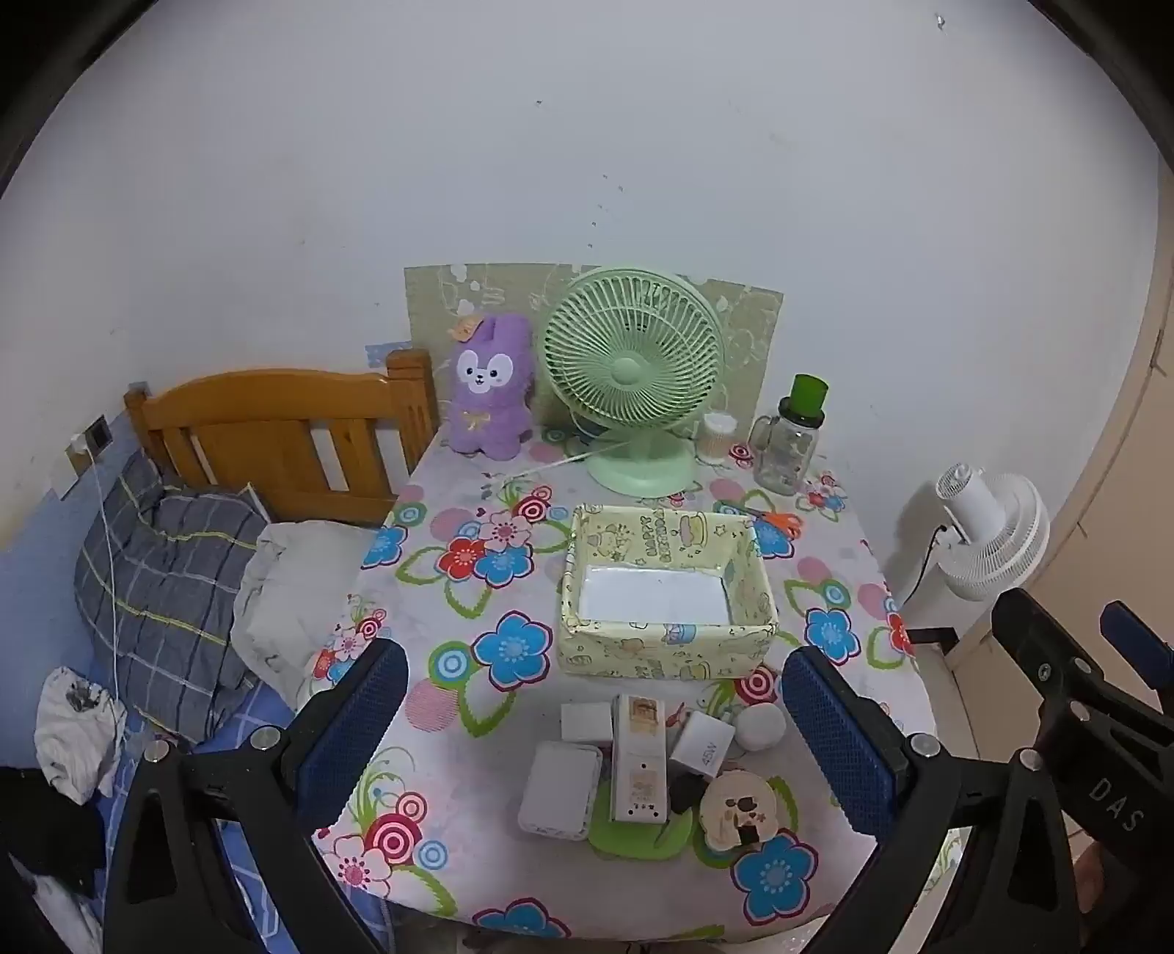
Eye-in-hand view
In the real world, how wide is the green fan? Around 20.7 centimeters across.
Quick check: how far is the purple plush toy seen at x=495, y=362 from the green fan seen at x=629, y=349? roughly 25.7 centimeters
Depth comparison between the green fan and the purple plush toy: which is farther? The purple plush toy, by depth.
